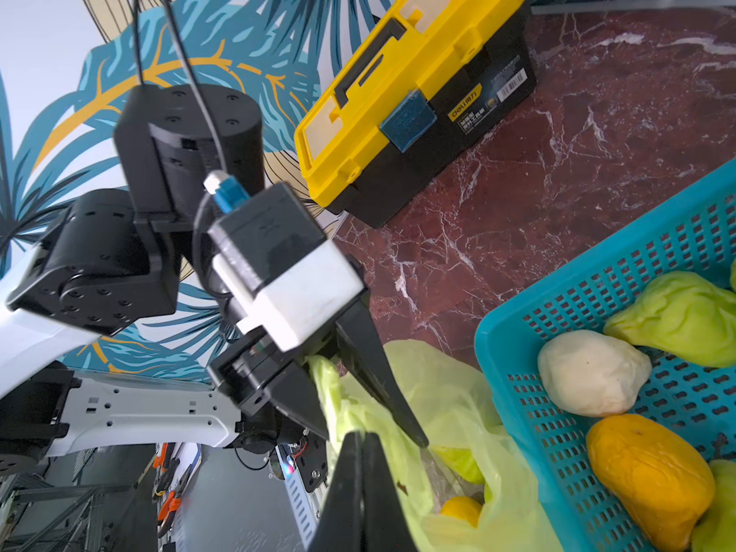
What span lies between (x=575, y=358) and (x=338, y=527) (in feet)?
0.94

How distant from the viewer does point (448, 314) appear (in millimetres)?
448

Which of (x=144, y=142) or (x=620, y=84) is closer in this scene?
(x=144, y=142)

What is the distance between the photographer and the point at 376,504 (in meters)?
0.07

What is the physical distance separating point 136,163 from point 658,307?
0.37m

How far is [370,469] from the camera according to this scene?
3.06 inches

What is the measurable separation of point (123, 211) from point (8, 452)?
25.4 centimetres

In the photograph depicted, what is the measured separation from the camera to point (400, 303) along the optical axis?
1.668 feet

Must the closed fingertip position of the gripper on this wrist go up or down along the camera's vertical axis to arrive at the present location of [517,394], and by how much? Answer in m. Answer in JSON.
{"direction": "down", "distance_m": 0.049}

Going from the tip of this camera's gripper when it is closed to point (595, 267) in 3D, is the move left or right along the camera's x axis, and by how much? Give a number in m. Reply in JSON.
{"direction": "right", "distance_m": 0.191}

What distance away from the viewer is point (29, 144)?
0.43m

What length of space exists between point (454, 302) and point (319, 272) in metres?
0.38

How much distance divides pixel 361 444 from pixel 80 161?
62.2 cm

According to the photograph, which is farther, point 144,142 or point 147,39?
point 147,39

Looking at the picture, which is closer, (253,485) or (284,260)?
(284,260)

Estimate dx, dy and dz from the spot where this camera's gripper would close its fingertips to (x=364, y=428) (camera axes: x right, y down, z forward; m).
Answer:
(0.000, 0.012, 0.039)

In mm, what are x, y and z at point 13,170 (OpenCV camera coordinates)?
(-517, -142, 433)

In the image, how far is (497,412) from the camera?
0.28 metres

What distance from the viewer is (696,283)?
246 mm

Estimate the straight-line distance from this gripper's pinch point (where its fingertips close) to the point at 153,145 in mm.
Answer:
162

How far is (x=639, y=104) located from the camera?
1.219 ft

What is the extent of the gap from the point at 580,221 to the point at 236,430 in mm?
506

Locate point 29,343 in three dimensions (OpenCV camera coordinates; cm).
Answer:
(-22.7, 4.2, 20.1)

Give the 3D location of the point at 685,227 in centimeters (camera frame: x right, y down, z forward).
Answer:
(24.5, -3.5, 24.7)

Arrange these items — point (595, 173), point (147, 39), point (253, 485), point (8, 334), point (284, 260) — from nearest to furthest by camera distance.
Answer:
1. point (284, 260)
2. point (8, 334)
3. point (595, 173)
4. point (147, 39)
5. point (253, 485)

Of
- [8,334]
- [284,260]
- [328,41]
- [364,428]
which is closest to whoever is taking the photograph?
[284,260]

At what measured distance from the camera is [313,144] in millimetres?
490
